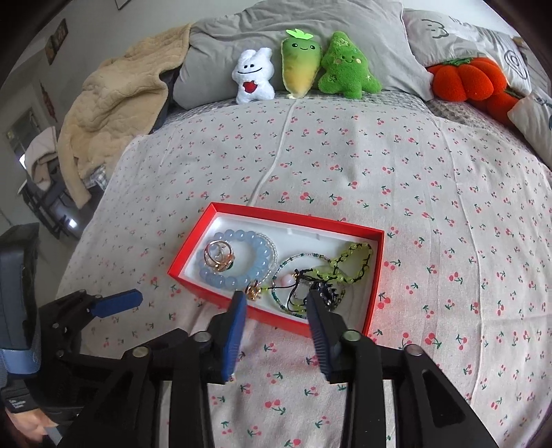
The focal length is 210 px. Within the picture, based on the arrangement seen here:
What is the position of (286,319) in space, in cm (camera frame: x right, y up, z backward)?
(0.6, -5.3, -13.9)

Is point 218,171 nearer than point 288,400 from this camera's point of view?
No

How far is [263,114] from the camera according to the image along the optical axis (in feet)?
1.187

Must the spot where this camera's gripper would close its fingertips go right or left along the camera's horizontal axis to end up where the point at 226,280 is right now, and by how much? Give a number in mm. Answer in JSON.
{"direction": "left", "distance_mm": 44}

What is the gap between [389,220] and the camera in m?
0.213

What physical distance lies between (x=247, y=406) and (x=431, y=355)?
17.0cm

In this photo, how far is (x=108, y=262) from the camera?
281mm

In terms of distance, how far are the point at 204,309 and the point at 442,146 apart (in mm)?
422

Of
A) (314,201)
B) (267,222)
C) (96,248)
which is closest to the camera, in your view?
(267,222)

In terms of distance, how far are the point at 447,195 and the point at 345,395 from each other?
28.0 cm

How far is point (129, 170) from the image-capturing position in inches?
19.47

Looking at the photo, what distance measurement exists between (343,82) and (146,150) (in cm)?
54.7

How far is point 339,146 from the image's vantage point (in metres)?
0.291

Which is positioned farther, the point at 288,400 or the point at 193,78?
the point at 193,78

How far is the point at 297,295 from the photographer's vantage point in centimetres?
16.4

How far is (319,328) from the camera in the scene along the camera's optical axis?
8.2 centimetres

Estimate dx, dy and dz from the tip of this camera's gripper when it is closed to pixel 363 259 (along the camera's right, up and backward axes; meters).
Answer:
(0.070, 0.023, -0.035)

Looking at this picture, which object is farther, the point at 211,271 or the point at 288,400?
the point at 211,271

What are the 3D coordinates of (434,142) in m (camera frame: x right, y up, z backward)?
(0.264, 0.168, -0.254)

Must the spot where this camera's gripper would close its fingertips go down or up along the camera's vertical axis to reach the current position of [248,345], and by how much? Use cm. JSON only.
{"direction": "down", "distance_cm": 5.9}

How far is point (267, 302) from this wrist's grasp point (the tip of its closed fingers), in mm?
40

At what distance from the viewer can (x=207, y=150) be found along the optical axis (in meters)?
0.372

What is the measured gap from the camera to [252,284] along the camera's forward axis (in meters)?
0.174

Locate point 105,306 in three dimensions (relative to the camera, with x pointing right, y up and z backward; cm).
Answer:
(-16.0, -6.0, -14.4)

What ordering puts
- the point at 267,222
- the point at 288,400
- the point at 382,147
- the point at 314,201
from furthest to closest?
the point at 382,147
the point at 314,201
the point at 267,222
the point at 288,400

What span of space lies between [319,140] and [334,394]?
0.337 m

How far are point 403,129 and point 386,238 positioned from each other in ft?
0.719
